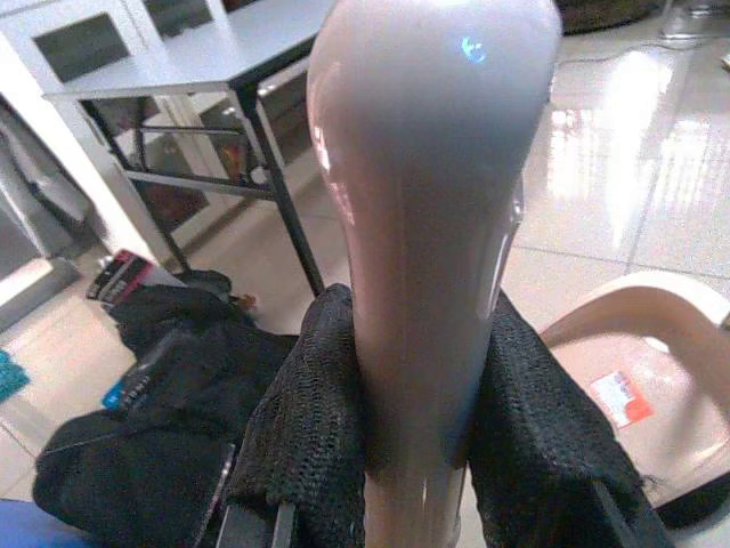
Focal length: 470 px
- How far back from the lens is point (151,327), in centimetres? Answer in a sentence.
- Point (151,327) lies at roughly 94.0 cm from the camera.
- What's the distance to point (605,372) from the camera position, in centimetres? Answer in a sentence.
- From where the picture was taken, point (605,372) is about 60.6 cm away.
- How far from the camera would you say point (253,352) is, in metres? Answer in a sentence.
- Looking through the camera, point (253,352) is about 0.863 m away.
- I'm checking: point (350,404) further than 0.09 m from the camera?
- No
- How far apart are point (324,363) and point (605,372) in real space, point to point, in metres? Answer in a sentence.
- The 3D distance between point (324,363) and point (605,372) comes to 0.632 m.
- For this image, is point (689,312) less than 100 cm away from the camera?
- Yes
